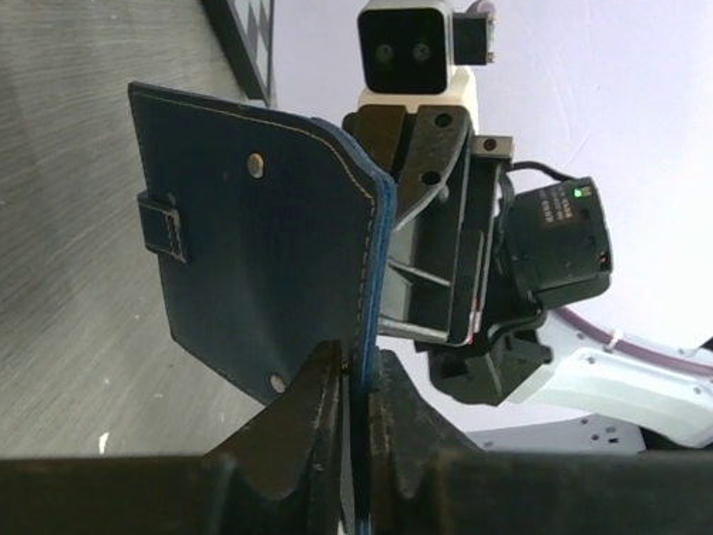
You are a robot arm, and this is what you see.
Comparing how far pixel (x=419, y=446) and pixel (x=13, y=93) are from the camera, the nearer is pixel (x=419, y=446).
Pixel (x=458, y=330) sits 25.7cm from the camera.
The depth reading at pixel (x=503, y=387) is 39.6cm.
